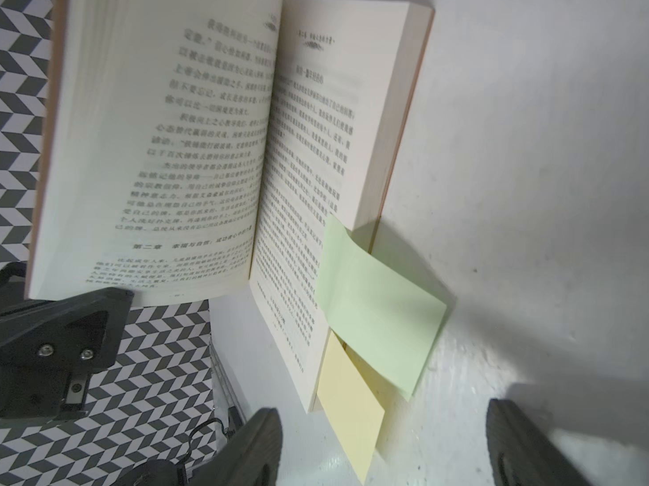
Q1. Reading the picture as a north-up map, is the yellow note at (x=349, y=410) further south than the green note at (x=376, y=309)?
A1. yes

Q2. If the image were flipped top to bottom before planning, on which side, right or left, would the book at (x=174, y=144) appear?
A2. left

Q3. If this photo were printed on thin paper and viewed through the back against a light, would the book at (x=174, y=144) appear to the right or left of the yellow note at (x=349, y=410)?
A3. right

Q4. If the photo is trimmed a little at a time from the top, which of the yellow note at (x=349, y=410) or the green note at (x=376, y=309) gets cut off first?
A4. the green note

